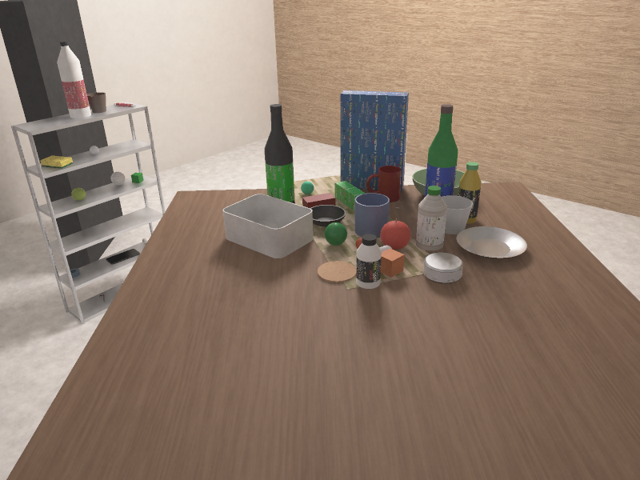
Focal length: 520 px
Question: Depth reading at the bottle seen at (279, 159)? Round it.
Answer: 138 cm

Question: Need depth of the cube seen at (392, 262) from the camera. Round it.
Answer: 114 cm

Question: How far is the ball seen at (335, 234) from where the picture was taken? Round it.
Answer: 126 cm

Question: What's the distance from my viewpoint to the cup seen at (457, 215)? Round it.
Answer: 131 cm

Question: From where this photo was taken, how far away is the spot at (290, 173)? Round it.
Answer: 141 cm

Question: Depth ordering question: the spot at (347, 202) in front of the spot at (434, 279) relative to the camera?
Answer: no

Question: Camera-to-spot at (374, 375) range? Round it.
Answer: 88 cm

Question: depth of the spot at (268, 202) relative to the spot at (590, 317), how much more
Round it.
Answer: 38 cm

